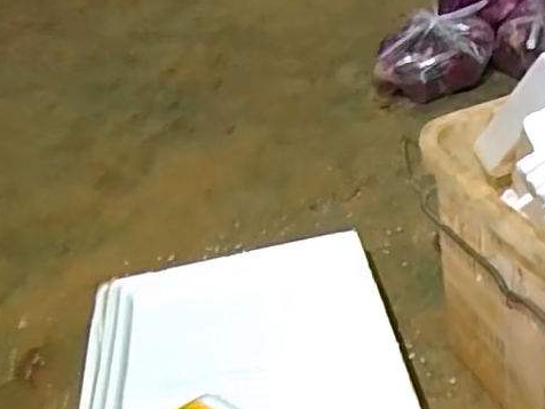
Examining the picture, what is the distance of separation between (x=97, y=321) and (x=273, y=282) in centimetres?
27.2

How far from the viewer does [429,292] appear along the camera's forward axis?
113.3cm

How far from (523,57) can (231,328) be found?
40.74 inches

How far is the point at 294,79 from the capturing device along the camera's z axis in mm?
1912

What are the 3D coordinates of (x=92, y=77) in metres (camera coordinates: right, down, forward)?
(-0.528, -0.375, 2.097)

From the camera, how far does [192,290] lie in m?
1.125

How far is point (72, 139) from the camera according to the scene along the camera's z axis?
5.884 feet

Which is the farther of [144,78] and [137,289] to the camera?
[144,78]

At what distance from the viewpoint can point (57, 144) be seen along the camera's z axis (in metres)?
1.777

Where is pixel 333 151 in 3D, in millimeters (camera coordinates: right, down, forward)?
(140, -120, 1568)

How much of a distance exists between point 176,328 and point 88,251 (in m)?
0.342

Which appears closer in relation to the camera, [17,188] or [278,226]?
[278,226]

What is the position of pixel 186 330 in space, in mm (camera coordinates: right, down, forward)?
(-129, 190, 1059)

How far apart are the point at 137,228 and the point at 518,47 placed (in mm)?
1009

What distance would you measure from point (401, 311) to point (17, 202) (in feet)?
2.932

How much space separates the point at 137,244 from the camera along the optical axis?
53.06 inches

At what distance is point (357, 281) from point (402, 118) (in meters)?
0.702

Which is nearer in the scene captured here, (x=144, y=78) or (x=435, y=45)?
(x=435, y=45)

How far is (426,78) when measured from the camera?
5.459 ft

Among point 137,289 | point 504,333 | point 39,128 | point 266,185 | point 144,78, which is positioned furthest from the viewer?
point 144,78

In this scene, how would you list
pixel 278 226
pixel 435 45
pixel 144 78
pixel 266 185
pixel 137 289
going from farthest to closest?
1. pixel 144 78
2. pixel 435 45
3. pixel 266 185
4. pixel 278 226
5. pixel 137 289

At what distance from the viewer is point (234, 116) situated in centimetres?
178.2

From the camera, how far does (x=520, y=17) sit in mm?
1708
